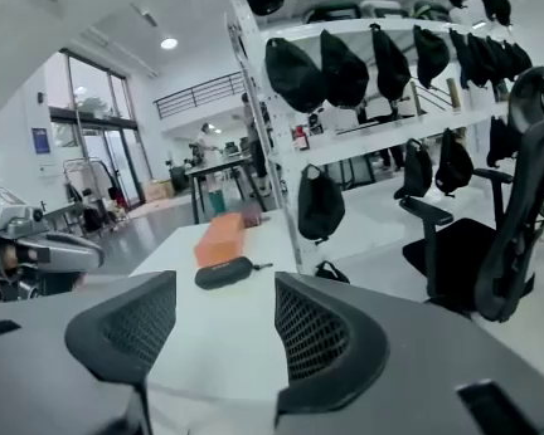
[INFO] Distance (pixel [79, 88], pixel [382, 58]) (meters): 5.23
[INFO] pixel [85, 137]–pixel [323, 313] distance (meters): 4.74
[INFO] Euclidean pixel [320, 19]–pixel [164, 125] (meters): 5.83
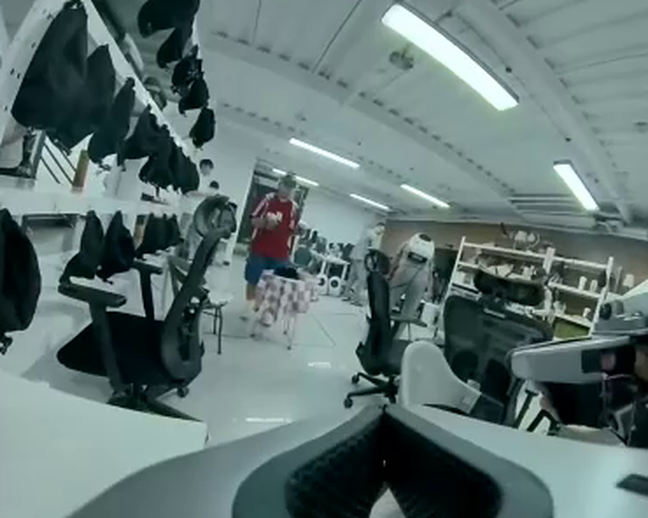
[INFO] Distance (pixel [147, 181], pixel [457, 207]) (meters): 4.67
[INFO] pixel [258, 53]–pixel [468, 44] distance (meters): 2.23
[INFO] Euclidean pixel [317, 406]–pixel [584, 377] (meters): 1.82
